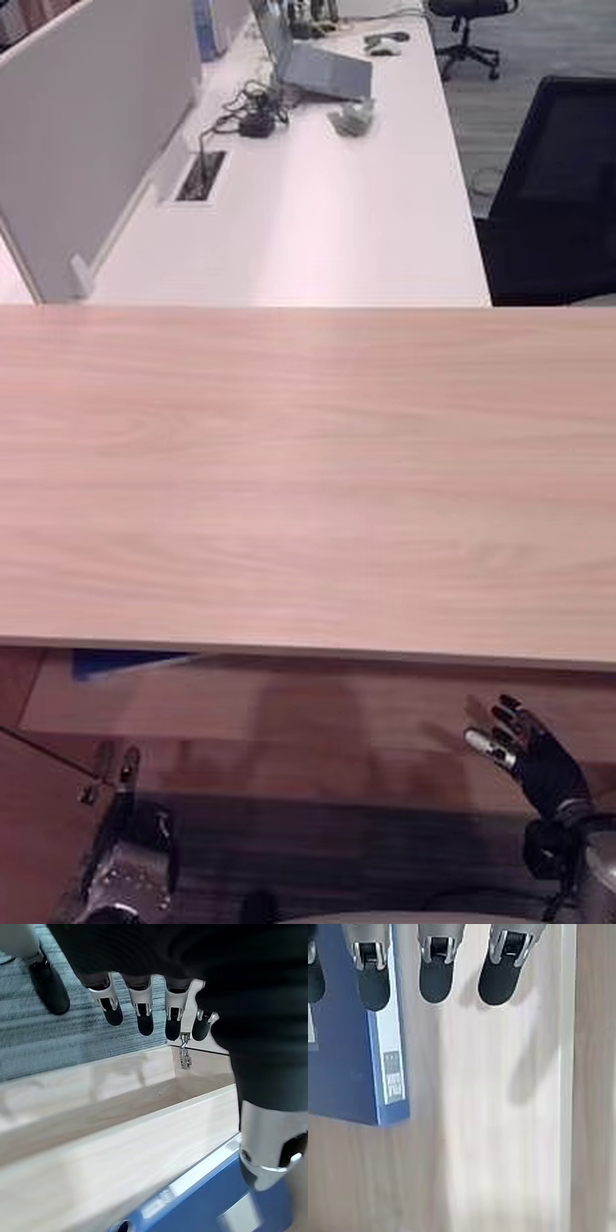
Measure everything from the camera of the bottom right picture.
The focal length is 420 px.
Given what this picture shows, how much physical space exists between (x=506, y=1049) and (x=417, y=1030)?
7.6 centimetres

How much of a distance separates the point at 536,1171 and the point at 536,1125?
0.112 feet

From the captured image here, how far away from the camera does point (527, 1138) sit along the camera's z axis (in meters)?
0.31

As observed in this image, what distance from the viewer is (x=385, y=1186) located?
1.345 feet

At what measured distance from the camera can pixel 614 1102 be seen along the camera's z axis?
676mm

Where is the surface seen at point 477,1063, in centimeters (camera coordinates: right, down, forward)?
(1.1, -1.0, 32.4)

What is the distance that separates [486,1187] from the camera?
0.34 meters

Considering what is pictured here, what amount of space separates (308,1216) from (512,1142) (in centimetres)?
32.3

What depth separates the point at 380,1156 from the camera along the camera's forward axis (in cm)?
40.5

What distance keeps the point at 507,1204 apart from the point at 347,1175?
7.54 inches

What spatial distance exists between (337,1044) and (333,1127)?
5.12 inches

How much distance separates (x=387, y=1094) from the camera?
335 millimetres

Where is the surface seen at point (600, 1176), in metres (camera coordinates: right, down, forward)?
(0.202, 0.151, 0.703)

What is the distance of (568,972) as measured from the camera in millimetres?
287

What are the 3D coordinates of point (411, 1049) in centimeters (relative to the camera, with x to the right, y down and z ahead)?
(-4.1, -2.3, 35.1)

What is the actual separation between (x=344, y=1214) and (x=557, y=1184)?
25.7cm

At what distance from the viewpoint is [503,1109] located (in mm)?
319

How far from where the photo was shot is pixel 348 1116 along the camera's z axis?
13.84 inches
